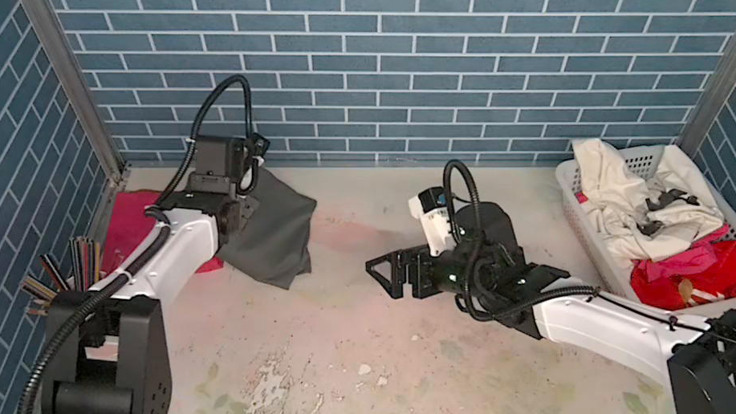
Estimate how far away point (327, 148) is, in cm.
124.5
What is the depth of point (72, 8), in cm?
99.9
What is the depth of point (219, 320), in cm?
100.4
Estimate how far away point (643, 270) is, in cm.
102.4
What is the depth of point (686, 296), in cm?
96.1
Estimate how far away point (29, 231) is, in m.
0.97
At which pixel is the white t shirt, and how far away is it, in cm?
(659, 215), 102.0 cm
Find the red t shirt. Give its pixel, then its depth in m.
(734, 275), 0.956 m
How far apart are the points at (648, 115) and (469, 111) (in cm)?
36.3
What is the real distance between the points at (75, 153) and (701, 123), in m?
1.22
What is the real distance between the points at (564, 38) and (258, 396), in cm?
79.8
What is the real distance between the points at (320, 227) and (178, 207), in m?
0.47
